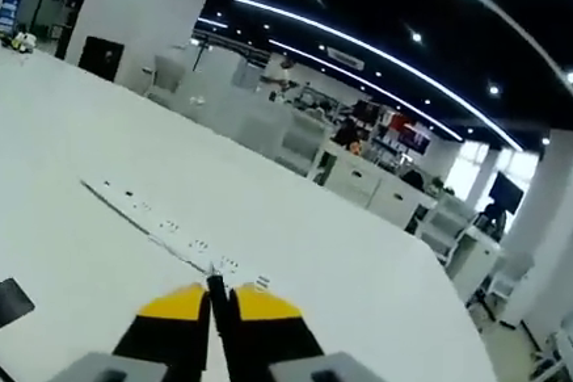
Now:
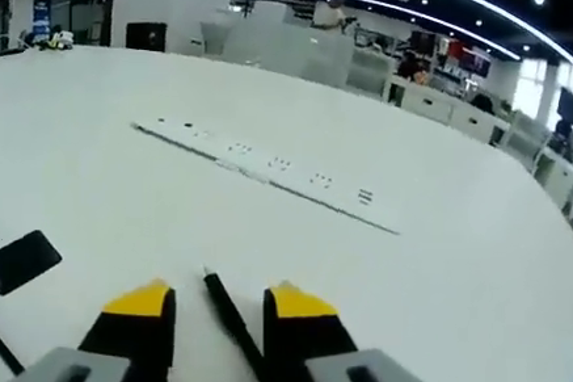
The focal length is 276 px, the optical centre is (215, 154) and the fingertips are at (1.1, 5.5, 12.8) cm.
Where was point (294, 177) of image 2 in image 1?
[208, 260]
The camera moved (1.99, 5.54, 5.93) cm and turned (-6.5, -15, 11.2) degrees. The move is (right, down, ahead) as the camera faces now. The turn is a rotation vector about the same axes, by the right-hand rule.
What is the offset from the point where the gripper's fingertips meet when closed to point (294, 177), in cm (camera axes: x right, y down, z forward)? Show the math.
In image 1: (208, 260)
Lens distortion: too large to triangulate
Depth by eye ≈ 24.1 cm
Right of the camera ≈ 7.1 cm
Down from the camera ≈ 2.1 cm
Offset = (right, down, depth) - fingertips = (7.1, 2.1, 24.1) - (1.1, 5.5, 12.8) = (6.0, -3.4, 11.3) cm
Between the fingers? no
